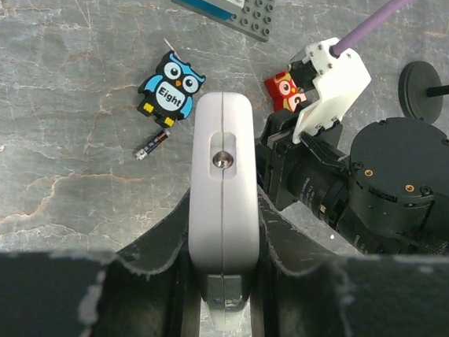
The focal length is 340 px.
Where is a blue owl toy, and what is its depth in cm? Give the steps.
Location: (171, 87)
Endpoints: (153, 114), (190, 67)
Apparent size = √((190 − 153)² + (114 − 67)²) = 60 px
Actual size ≈ 6.4 cm
Distance from the camera = focal length × actual size ÷ apparent size = 340 × 6.4 ÷ 60 = 36.3 cm
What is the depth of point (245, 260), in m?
0.080
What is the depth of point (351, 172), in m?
0.202
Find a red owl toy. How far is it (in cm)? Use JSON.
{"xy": [287, 96], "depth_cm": 42.2}
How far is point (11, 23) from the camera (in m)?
0.290
